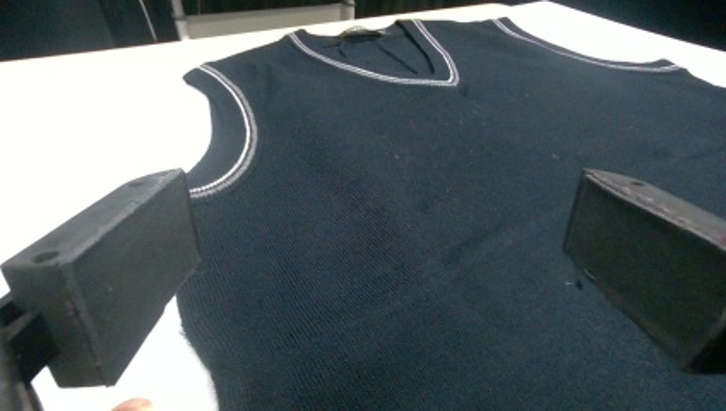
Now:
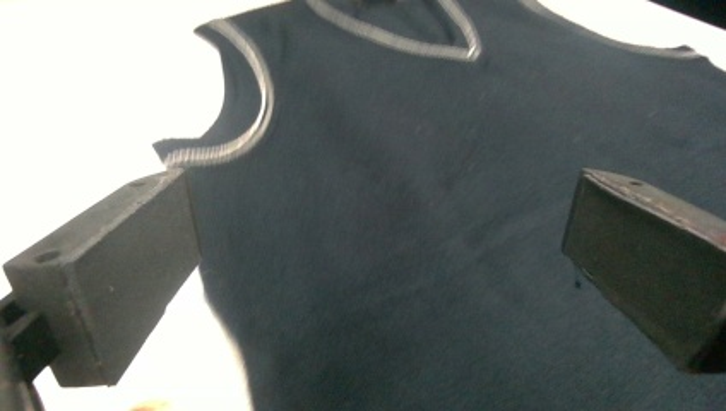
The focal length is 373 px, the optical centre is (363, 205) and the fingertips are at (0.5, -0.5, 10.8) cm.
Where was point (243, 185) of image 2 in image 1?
[224, 219]
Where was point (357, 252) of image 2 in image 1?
[334, 278]
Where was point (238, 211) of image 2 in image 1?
[218, 244]
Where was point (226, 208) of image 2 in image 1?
[206, 242]
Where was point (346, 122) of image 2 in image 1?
[328, 153]
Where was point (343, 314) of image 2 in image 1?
[318, 339]
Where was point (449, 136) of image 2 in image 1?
[428, 160]
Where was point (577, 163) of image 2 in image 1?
[556, 178]
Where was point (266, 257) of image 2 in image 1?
[243, 287]
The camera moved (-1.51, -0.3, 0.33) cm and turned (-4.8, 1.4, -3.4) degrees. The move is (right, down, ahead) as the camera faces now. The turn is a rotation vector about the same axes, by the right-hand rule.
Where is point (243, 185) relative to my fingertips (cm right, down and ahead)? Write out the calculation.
Match in image 1: (224, 219)
Lens distortion: small
With the camera's turn undone = (224, 219) rotated by (4.8, -1.4, 3.4) degrees = (214, 179)
Shift in x = 214 - 243 = -29 px
Pixels from centre = 214 - 363 = -149 px
Depth = (focal length * move right - pixels from centre * move ahead) / shift = (373 * (-1.51) - (-149) * 0.33) / (-29) = (-563.23 - (-49.17)) / (-29) = -514.06 / (-29) = 17.7 cm
Right of the camera = (x - centre x) * depth / focal length = (243 - 363) * 17.7 / 373 = -5.7 cm
Down from the camera = (y - centre y) * depth / focal length = (185 - 205) * 17.7 / 373 = -0.9 cm
Offset = (right, down, depth) - fingertips = (-5.7, -0.9, 17.7) - (0.5, -0.5, 10.8) = (-6.2, -0.4, 6.9) cm
Would the fingertips close on that exact spot? no
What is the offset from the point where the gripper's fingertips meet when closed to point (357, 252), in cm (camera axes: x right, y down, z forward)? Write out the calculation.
Match in image 1: (334, 278)
Lens distortion: small
With the camera's turn undone = (334, 278) rotated by (4.8, -1.4, 3.4) degrees = (322, 244)
Shift in x = 322 - 357 = -35 px
Pixels from centre = 322 - 363 = -41 px
Depth = (focal length * move right - pixels from centre * move ahead) / shift = (373 * (-1.51) - (-41) * 0.33) / (-35) = (-563.23 - (-13.53)) / (-35) = -549.7 / (-35) = 15.7 cm
Right of the camera = (x - centre x) * depth / focal length = (357 - 363) * 15.7 / 373 = -0.3 cm
Down from the camera = (y - centre y) * depth / focal length = (252 - 205) * 15.7 / 373 = 2.0 cm
Offset = (right, down, depth) - fingertips = (-0.3, 2.0, 15.7) - (0.5, -0.5, 10.8) = (-0.8, 2.5, 4.9) cm
Would the fingertips close on that exact spot? no
